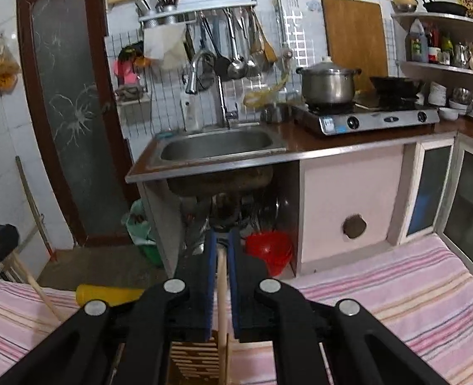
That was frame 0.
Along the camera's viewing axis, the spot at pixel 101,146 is 136.2 centimetres out.
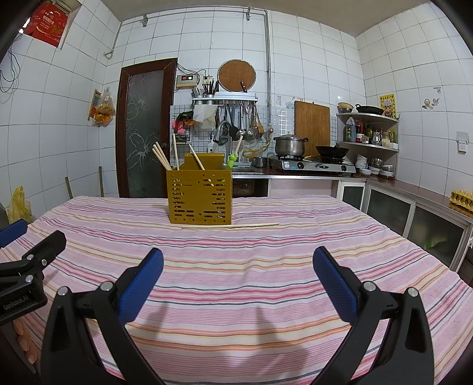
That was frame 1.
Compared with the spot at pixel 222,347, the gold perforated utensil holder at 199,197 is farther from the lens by 27.9 centimetres.
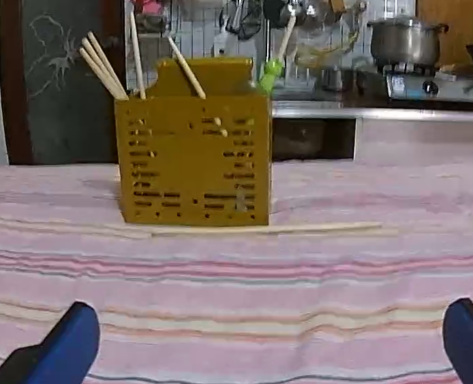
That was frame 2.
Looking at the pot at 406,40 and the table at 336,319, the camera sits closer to the table.
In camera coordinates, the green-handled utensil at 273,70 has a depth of 42.0 centimetres.
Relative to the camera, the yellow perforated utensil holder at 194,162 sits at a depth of 40.2 centimetres.
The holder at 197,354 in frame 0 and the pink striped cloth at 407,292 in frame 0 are 30.2 centimetres apart.
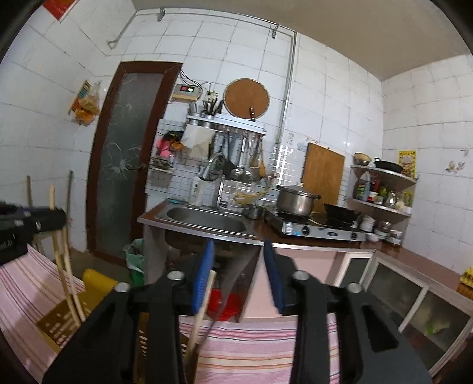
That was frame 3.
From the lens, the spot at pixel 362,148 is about 154.1 centimetres away.
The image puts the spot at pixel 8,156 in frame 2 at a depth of 180.3 centimetres.
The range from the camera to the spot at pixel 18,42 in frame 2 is 162.9 centimetres.
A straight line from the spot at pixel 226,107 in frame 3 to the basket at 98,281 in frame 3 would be 139.6 centimetres long.
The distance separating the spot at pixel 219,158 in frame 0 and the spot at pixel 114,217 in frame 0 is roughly 108.7 centimetres.
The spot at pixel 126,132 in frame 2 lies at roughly 40.2 centimetres from the camera.
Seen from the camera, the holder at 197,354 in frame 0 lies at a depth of 20.4 centimetres.
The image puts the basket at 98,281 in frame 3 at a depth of 12.0 centimetres.
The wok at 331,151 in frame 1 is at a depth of 137.6 centimetres.
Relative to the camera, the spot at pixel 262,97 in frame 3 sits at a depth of 131.9 centimetres.
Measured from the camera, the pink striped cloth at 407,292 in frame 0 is 29.8 centimetres away.
